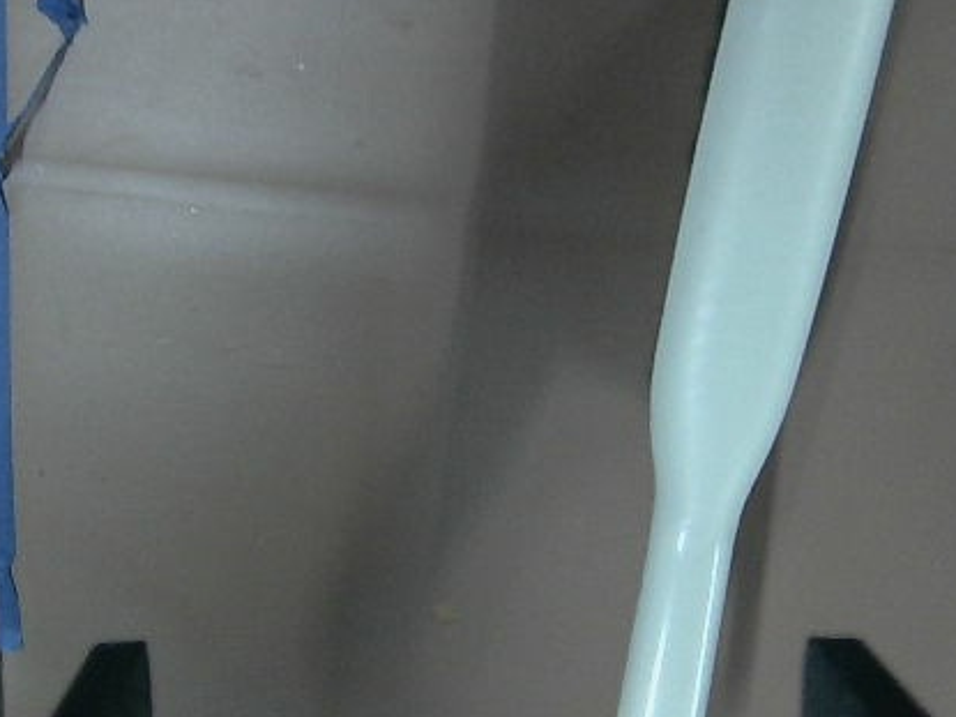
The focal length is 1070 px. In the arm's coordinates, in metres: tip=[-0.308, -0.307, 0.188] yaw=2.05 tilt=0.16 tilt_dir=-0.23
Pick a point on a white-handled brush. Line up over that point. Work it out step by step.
White-handled brush: pixel (807, 14)
Spot straight below the gripper: (508, 310)
Error right in the image: about 0.072 m
Error up in the image: about 0.093 m
Image right, in the arm's axes = (cos(yaw), sin(yaw)) = (cos(2.05), sin(2.05)) = (-0.461, 0.887)
Image up, in the arm's axes = (-sin(yaw), cos(yaw)) = (-0.887, -0.461)
Move = error right * image right + error up * image up = 0.072 * (-0.461, 0.887) + 0.093 * (-0.887, -0.461) = (-0.116, 0.021) m
Target = tip + move = (-0.308, -0.307) + (-0.116, 0.021) = (-0.424, -0.286) m
Distance to move = sqrt((-0.116)^2 + 0.021^2) = 0.118 m
Already lined up (within 0.02 m)? 0.118 >= 0.02, so no
